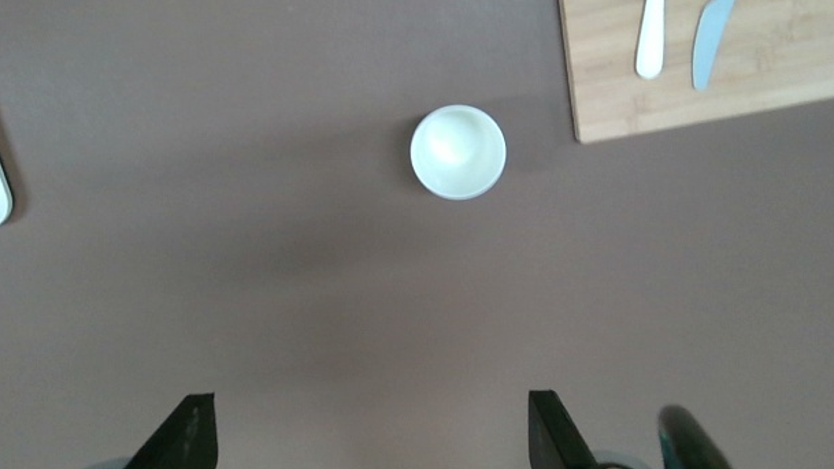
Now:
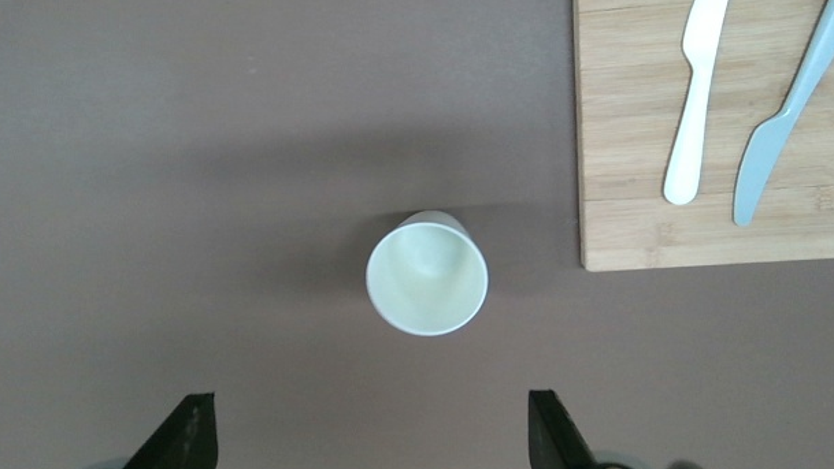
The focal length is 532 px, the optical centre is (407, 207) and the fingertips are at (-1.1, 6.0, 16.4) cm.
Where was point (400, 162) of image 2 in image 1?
[421, 71]
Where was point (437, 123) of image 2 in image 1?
[448, 35]
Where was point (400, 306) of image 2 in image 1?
[437, 179]
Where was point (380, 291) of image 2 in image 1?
[421, 167]
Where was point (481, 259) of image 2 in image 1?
[499, 129]
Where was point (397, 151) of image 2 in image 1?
[418, 62]
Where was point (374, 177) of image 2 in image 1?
[401, 86]
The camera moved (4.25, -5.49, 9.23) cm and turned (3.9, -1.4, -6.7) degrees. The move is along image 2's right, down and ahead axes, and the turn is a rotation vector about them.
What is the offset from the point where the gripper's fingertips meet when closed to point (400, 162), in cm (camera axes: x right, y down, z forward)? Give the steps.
Same point in image 1: (421, 71)
Lens distortion: small
Corrected for the turn = (421, 71) rotated by (-3.9, 1.4, 6.7) degrees = (447, 112)
Parallax in y = 112 − 162 = -50 px
Pixels from centre = 112 − 207 = -95 px
Depth = (focal length × move down − pixels from centre × move ahead) / parallax = (532 × (-5.49) − (-95) × 9.23) / (-50) = (-2920.68 − (-876.85)) / (-50) = -2043.83 / (-50) = 40.9 cm
Right of the camera = (x − centre x) × depth / focal length = (400 − 407) × 40.9 / 532 = -0.5 cm
Down from the camera = (y − centre y) × depth / focal length = (162 − 207) × 40.9 / 532 = -3.5 cm
Offset = (right, down, depth) − fingertips = (-0.5, -3.5, 40.9) − (-1.1, 6.0, 16.4) = (0.6, -9.5, 24.5) cm
If I closed now, would that point be between the fingertips? no
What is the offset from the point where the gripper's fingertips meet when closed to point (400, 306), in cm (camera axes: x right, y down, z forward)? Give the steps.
Same point in image 1: (437, 179)
Lens distortion: small
Corrected for the turn = (437, 179) rotated by (-3.9, 1.4, 6.7) degrees = (451, 220)
Parallax in y = 220 − 306 = -86 px
Pixels from centre = 220 − 207 = 13 px
Depth = (focal length × move down − pixels from centre × move ahead) / parallax = (532 × (-5.49) − 13 × 9.23) / (-86) = (-2920.68 − 119.99) / (-86) = -3040.67 / (-86) = 35.4 cm
Right of the camera = (x − centre x) × depth / focal length = (400 − 407) × 35.4 / 532 = -0.5 cm
Down from the camera = (y − centre y) × depth / focal length = (306 − 207) × 35.4 / 532 = 6.6 cm
Offset = (right, down, depth) − fingertips = (-0.5, 6.6, 35.4) − (-1.1, 6.0, 16.4) = (0.6, 0.6, 19.0) cm
If I closed now, would that point be between the fingertips? no
